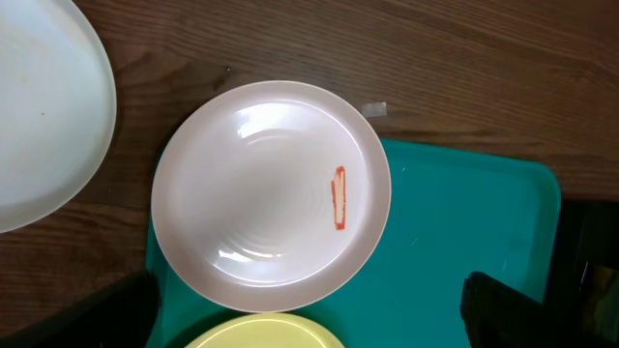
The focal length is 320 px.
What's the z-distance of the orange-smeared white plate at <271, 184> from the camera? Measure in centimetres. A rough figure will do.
26 cm
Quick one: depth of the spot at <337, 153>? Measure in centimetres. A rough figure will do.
26 cm
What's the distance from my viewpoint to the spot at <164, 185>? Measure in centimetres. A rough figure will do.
23 cm
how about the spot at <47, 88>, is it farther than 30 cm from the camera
nope
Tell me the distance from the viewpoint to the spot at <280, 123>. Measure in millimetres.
246 mm
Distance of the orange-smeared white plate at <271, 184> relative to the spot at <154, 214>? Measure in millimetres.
90 mm
